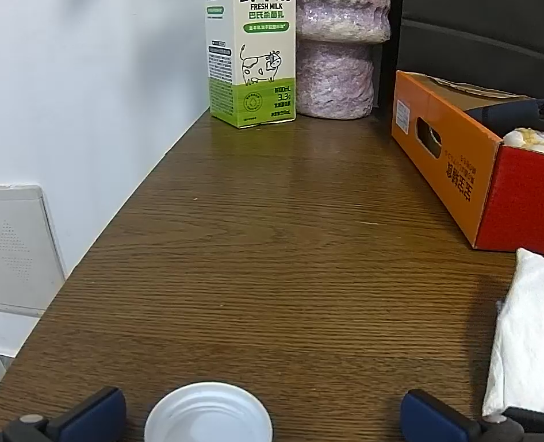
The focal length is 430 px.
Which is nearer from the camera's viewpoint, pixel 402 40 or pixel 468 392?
pixel 468 392

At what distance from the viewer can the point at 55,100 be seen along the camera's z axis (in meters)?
0.633

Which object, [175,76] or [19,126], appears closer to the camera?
[175,76]

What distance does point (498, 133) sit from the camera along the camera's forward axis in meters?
0.344

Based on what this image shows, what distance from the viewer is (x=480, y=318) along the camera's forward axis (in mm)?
198

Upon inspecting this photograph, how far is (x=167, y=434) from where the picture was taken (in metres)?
0.124

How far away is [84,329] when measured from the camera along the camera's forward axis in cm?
18.8

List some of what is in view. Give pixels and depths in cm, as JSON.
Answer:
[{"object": "white lid", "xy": [208, 439], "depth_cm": 12.2}]

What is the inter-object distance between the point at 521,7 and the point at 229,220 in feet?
1.371

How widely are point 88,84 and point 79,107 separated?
4.5cm

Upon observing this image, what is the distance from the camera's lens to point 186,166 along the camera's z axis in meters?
0.359

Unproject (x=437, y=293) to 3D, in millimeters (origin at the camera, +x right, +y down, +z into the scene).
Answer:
(89, 37, 217)

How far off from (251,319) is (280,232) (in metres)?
0.080

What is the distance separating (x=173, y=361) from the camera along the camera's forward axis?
0.172 meters

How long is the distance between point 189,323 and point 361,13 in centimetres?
38.3

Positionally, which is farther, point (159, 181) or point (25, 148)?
point (25, 148)

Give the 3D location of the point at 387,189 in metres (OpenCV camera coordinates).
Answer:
(0.090, -0.026, 0.326)

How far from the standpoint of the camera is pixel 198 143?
0.410 metres
